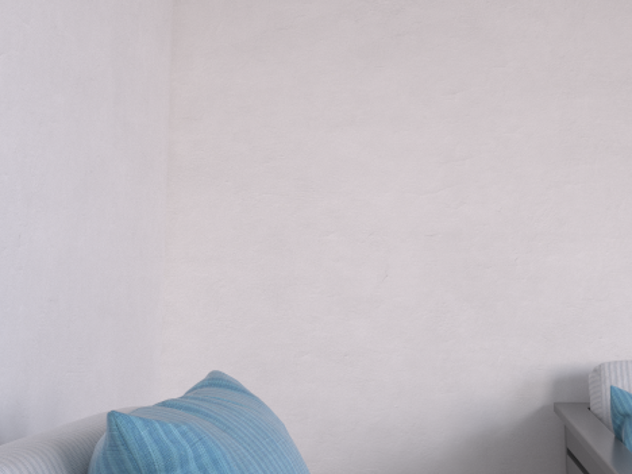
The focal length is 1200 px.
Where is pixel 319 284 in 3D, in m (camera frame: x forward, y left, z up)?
(3.07, -0.01, -0.12)

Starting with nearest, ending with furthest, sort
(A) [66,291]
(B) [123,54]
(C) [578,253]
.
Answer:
(A) [66,291] < (B) [123,54] < (C) [578,253]

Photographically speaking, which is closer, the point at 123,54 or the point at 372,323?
the point at 123,54

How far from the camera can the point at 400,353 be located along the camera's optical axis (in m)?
3.06

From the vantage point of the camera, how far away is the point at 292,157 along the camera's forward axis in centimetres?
309

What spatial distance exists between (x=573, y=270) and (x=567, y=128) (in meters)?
0.37

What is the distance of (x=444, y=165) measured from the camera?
121 inches

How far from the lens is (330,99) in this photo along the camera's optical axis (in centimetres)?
309

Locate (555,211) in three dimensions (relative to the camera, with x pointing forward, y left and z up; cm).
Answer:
(305, -62, 7)

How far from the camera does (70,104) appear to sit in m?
2.14

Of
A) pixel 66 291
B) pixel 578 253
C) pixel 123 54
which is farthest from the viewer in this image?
pixel 578 253

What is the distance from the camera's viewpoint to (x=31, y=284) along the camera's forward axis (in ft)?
6.36

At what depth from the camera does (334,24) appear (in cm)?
310

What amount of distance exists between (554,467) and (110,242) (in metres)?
1.29

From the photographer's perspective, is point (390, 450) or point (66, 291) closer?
point (66, 291)

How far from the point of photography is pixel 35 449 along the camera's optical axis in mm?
1303

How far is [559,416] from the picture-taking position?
114 inches

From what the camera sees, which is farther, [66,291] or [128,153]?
[128,153]

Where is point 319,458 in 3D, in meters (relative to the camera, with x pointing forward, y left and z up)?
(3.06, -0.01, -0.55)

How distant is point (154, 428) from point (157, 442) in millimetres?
14

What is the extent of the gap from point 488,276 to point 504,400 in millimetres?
315

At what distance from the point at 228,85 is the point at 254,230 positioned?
1.25ft

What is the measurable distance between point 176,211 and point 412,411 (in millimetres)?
787
